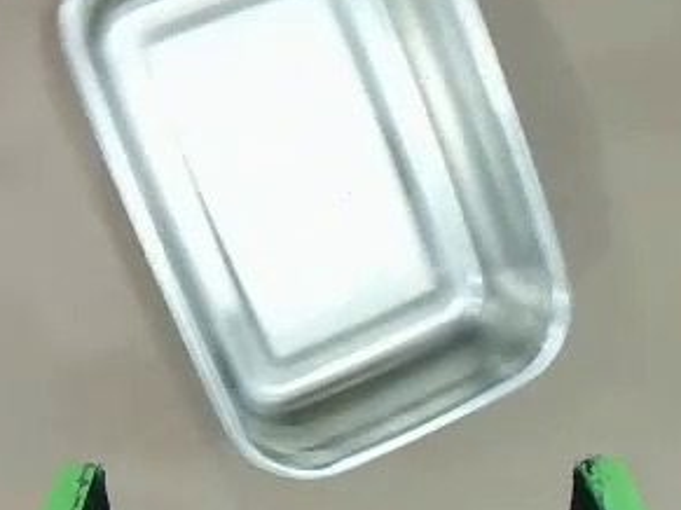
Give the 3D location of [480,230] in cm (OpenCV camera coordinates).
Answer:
(5.5, -1.0, 32.9)

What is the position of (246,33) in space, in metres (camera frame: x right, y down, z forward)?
(-0.034, -0.081, 0.302)

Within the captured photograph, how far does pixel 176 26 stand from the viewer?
11.57 inches

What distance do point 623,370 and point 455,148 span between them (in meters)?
0.136

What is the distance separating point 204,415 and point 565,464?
0.164 metres

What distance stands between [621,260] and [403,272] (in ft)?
0.341

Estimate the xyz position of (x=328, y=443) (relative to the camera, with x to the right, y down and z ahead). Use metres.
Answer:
(-0.004, 0.068, 0.302)

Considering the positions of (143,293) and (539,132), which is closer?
(143,293)

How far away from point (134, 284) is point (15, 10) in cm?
10.9

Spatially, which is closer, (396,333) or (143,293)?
(143,293)

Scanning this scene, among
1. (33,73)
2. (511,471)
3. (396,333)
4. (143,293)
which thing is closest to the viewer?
(33,73)

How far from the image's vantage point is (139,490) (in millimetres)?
313

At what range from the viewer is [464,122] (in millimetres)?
302

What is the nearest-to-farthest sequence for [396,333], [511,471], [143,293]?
[143,293] < [396,333] < [511,471]

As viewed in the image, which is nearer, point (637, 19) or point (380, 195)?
point (380, 195)

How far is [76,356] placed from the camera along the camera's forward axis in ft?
0.984

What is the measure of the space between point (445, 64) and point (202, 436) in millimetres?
166

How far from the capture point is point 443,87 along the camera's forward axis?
306 millimetres

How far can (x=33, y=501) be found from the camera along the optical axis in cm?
30.1

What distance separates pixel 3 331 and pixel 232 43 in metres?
0.135

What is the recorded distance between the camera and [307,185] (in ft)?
1.038

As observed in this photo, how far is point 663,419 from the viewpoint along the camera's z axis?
38.0cm

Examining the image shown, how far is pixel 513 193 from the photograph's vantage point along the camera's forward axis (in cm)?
29.1
